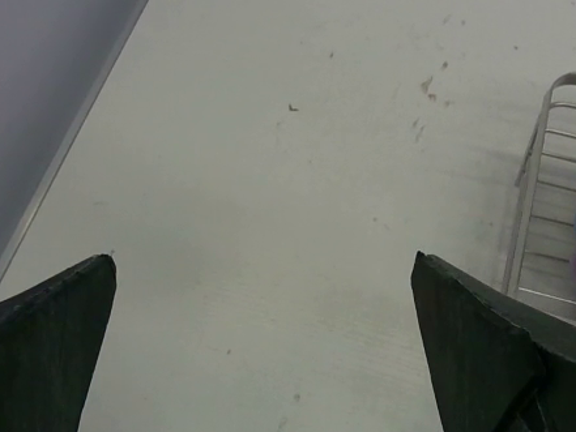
1. Let me know the depth of the spot at pixel 197,167. A rough figure will do. Tell me briefly.
Close to 18 inches.
2. Next, the distance between the spot at pixel 534,216 and the spot at pixel 34,356. A rough figure will do. Tell me briefly.
It's about 16 inches.
3. Distance from the spot at pixel 554,246 to the spot at pixel 286,319? A rough figure will do. Tell me briefly.
My estimate is 9 inches.
4. Does the camera see the spot at pixel 90,279 from a shorter distance than the spot at pixel 534,216? (Y/N)
Y
5. Distance of the spot at pixel 34,356 from the lens? A rough figure will do. Tell me briefly.
It's 4 inches away.
